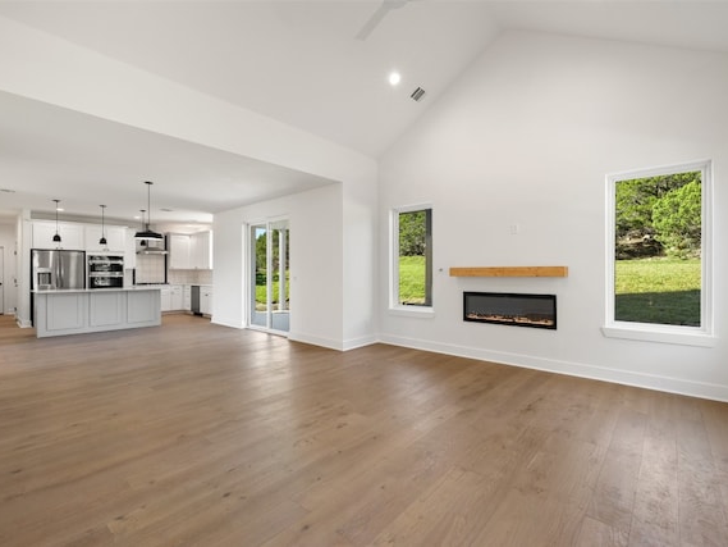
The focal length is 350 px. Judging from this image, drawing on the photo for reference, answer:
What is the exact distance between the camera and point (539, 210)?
13.8ft

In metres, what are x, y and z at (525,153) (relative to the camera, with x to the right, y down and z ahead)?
(2.02, -1.50, 4.34)

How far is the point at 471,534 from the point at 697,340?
3.21m

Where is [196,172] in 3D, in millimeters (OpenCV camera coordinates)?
(-2314, -1401, 4947)

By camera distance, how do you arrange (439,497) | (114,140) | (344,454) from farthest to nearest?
(114,140) → (344,454) → (439,497)

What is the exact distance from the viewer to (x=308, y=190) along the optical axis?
5966 mm

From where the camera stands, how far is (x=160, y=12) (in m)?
2.99

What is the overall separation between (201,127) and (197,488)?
339 centimetres

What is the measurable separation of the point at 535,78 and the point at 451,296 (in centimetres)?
296

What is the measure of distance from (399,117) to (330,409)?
13.8 feet

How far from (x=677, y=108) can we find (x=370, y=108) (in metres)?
3.39

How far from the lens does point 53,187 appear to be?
6.15m

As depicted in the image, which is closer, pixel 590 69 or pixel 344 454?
pixel 344 454

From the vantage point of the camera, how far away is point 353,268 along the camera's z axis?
5.60 m

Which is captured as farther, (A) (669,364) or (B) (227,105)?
(B) (227,105)

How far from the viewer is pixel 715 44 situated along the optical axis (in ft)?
10.0

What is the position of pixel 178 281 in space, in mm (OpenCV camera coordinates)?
(-5932, 244, 11471)

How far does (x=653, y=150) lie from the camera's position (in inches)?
138

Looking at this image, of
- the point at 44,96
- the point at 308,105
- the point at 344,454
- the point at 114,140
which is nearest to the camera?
the point at 344,454

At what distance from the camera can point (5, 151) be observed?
4.28 meters

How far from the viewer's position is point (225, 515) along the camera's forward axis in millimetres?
1753

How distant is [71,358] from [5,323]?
18.7 feet

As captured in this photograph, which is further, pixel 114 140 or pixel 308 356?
pixel 308 356
